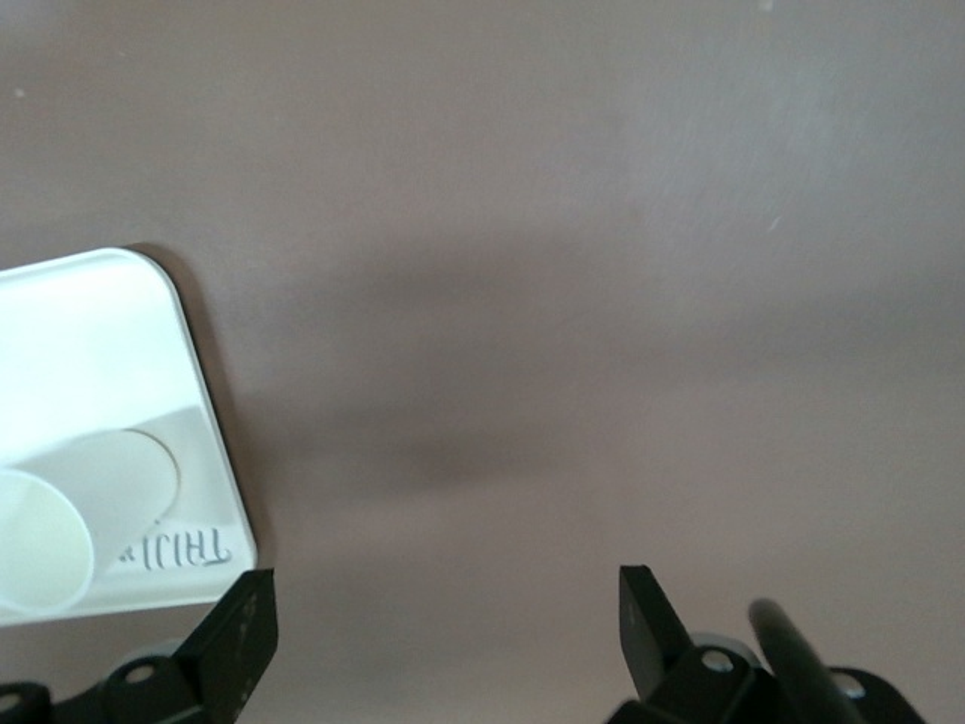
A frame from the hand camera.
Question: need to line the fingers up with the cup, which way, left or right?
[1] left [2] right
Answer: [1] left

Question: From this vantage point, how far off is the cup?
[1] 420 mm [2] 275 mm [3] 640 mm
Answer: [2] 275 mm

